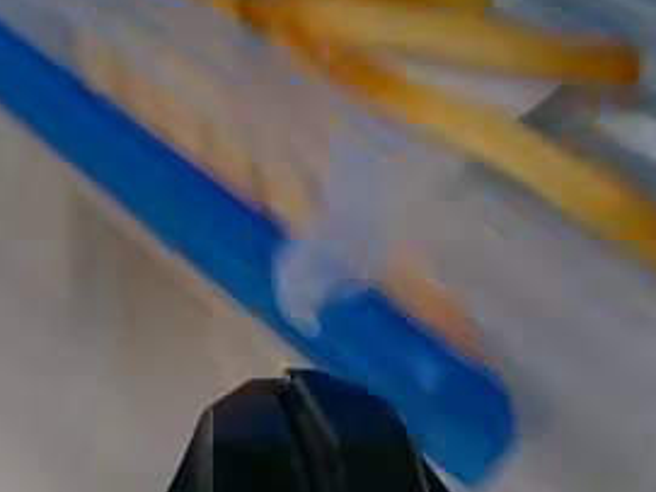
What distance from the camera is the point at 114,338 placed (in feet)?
0.676

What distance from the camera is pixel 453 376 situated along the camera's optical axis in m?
0.113

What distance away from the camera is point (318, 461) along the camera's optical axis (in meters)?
0.071

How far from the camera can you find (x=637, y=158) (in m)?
0.196

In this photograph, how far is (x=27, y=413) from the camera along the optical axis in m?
0.192

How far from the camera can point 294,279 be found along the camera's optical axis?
0.122 meters

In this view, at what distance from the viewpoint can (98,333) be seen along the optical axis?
208mm

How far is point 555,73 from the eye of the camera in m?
0.205

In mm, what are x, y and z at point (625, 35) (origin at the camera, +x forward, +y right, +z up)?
(221, 64, 45)

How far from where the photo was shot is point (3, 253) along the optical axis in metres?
0.229
